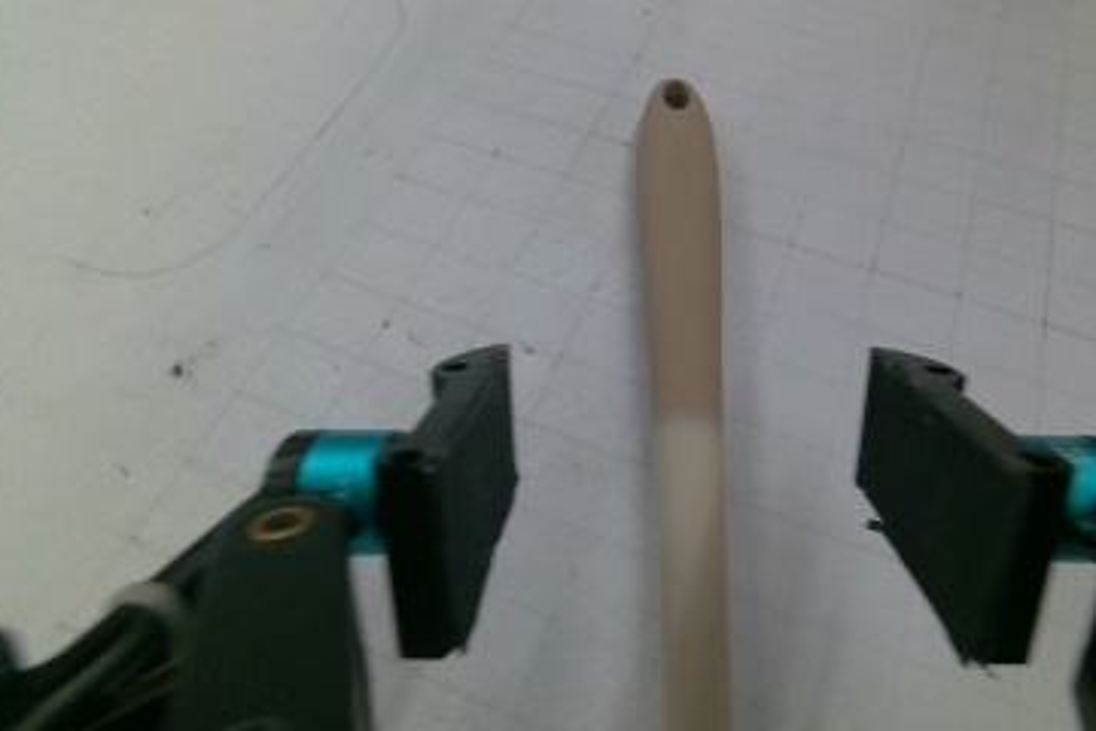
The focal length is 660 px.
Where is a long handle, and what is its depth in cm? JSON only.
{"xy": [674, 135], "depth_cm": 18.9}
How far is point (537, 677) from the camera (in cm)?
13.7
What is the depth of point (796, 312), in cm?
18.1
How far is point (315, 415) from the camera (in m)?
0.16
